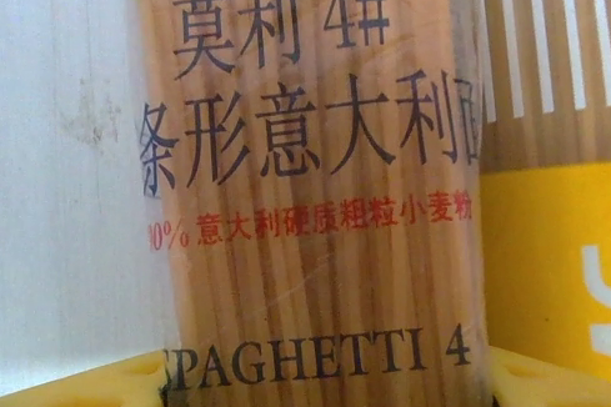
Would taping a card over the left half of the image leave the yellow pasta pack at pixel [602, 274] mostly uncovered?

Yes

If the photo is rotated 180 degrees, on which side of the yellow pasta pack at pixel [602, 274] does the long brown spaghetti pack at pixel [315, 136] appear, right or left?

Right

